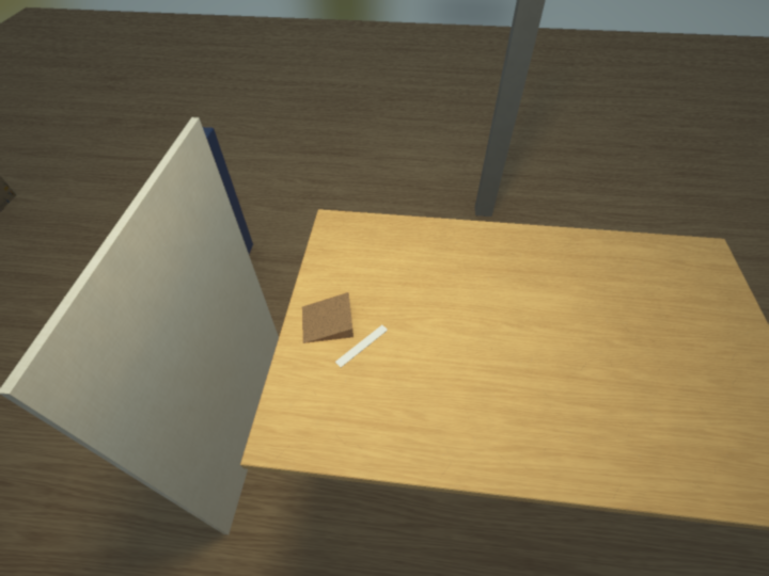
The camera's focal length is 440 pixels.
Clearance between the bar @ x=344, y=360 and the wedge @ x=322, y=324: 2.4 cm
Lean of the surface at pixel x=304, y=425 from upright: 90°
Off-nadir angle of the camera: 38°
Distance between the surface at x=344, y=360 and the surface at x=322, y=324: 11.3 cm
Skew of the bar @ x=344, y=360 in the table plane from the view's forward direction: 47°
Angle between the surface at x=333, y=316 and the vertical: 72°
